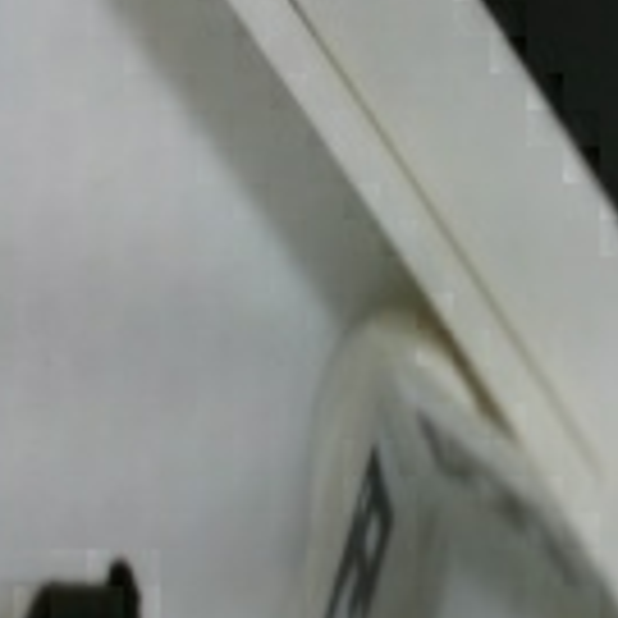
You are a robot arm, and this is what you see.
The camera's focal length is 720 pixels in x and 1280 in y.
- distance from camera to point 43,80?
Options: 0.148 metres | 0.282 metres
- 0.148 metres
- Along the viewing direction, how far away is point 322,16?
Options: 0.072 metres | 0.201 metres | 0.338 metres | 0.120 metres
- 0.120 metres
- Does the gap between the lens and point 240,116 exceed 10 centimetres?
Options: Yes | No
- Yes
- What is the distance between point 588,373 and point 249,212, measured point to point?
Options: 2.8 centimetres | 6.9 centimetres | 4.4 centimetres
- 6.9 centimetres
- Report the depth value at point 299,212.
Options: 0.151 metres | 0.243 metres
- 0.151 metres
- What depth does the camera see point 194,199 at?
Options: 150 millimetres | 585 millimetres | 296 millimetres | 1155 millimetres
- 150 millimetres
